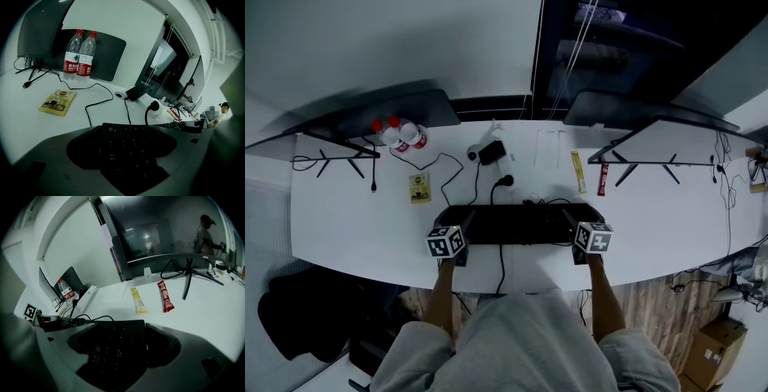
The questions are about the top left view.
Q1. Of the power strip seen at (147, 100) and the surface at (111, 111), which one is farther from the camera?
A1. The power strip seen at (147, 100)

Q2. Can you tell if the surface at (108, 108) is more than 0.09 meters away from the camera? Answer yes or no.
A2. Yes

